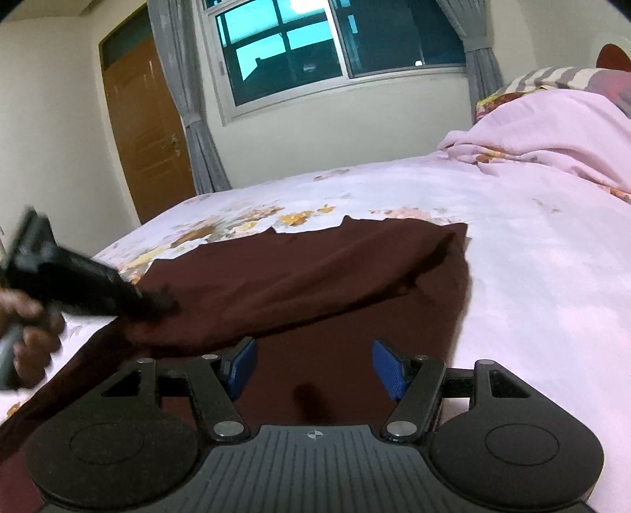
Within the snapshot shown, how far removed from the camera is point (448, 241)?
26.0 cm

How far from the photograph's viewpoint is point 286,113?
1.697 m

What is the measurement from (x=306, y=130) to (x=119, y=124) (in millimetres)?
1778

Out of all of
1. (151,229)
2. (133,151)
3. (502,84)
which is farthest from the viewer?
(133,151)

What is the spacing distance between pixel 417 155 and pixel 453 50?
759 millimetres

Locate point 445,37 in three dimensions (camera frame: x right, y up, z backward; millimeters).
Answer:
(791, 1430, -1222)

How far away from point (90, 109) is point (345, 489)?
313.1 centimetres

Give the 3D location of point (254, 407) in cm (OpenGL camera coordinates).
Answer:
(-3.5, -7.9, -15.8)

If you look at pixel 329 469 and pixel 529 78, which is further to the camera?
pixel 529 78

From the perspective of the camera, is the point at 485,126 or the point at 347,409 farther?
the point at 485,126

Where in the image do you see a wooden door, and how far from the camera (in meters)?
(142, 130), 1.952 meters

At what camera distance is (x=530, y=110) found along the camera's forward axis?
0.440 metres

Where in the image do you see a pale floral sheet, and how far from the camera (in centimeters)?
[532, 276], 21.7 centimeters

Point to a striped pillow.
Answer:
[560, 77]

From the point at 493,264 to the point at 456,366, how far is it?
5.35 inches

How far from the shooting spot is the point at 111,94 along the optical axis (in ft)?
6.052

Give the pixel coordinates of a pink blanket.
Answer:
(552, 130)

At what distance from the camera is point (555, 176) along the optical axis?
14.99 inches

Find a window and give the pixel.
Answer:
(315, 47)

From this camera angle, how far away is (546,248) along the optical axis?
0.246m

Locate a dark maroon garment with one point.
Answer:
(315, 276)

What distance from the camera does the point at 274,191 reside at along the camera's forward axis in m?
0.894

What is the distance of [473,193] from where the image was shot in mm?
448
